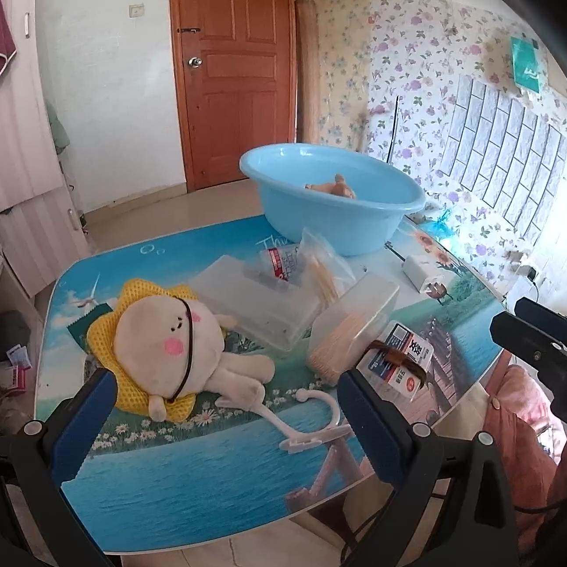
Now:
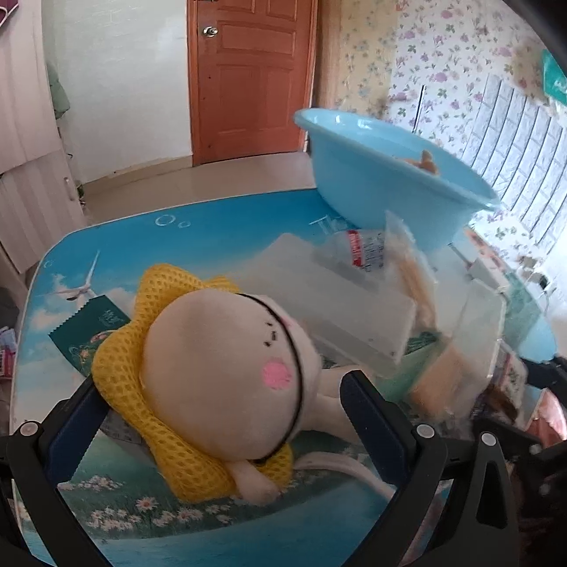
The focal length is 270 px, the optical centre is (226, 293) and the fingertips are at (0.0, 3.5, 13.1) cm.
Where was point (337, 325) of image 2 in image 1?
[247, 314]
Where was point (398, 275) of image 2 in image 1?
[311, 277]
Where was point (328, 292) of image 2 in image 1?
[246, 293]
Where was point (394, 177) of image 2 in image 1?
[307, 203]
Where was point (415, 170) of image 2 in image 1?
[323, 195]
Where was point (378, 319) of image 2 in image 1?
[279, 309]
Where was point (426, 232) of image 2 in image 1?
[349, 241]
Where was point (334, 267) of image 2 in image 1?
[255, 277]
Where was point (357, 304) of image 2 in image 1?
[265, 300]
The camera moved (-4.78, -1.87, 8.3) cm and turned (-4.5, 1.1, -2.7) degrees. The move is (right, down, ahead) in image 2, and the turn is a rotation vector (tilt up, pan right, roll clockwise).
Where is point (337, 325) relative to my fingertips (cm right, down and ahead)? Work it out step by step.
In image 1: (247, 314)
Lens distortion: too large to triangulate
Estimated depth: about 13.7 cm
Right of the camera: about 6.0 cm
Down from the camera: about 1.7 cm
Offset = (right, down, depth) - fingertips = (6.0, 1.7, 13.7) - (0.0, 3.5, 13.1) = (6.0, -1.8, 0.6) cm
Is that point where the fingertips would close? no
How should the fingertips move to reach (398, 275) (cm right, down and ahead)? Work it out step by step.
In image 1: (311, 277)
Lens distortion: too large to triangulate
Estimated depth: about 16.3 cm
Right of the camera: about 12.2 cm
Down from the camera: about -1.3 cm
Offset = (right, down, depth) - fingertips = (12.2, -1.3, 16.3) - (0.0, 3.5, 13.1) = (12.2, -4.8, 3.2) cm
Is that point where the fingertips would close? no
